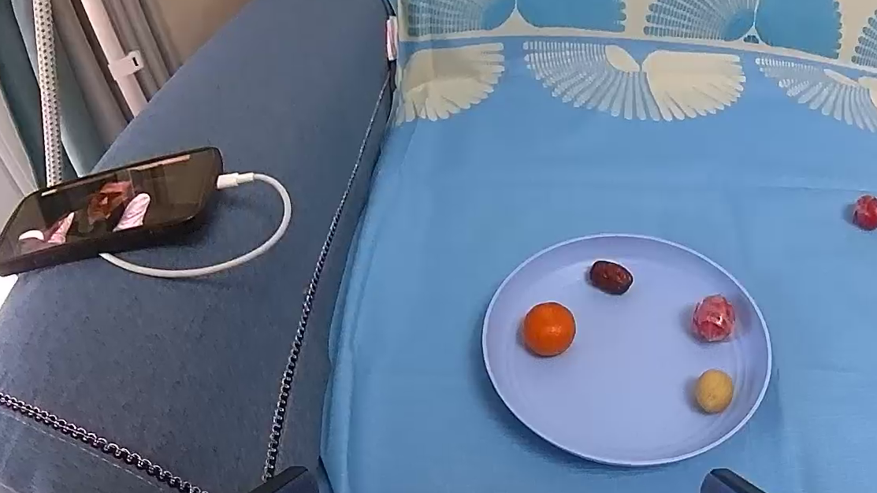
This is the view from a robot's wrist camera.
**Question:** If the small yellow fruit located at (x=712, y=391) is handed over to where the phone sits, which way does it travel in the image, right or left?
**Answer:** left

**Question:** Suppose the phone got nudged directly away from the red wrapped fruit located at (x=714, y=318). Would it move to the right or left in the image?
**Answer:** left

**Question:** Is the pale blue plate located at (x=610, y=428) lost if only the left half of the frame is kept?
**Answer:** yes

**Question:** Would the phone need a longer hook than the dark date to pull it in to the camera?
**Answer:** no

